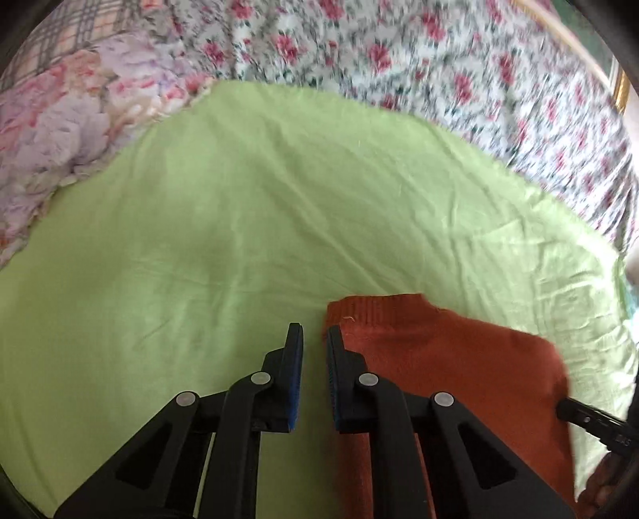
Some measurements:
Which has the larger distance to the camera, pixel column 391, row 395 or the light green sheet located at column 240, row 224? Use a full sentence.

Of pixel column 391, row 395 and the light green sheet located at column 240, row 224, the camera is farther from the light green sheet located at column 240, row 224.

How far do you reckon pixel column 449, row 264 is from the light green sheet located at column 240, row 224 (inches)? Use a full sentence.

The actual distance between pixel column 449, row 264 and the light green sheet located at column 240, row 224 is close to 7.9 inches.

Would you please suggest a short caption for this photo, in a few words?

Gripper reaching toward folded knitwear

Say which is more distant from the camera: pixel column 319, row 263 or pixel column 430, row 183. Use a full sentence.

Given pixel column 319, row 263 and pixel column 430, row 183, the farther one from the lens is pixel column 430, row 183.

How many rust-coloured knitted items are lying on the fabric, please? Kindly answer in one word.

One

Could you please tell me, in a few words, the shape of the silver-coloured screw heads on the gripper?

Small and round

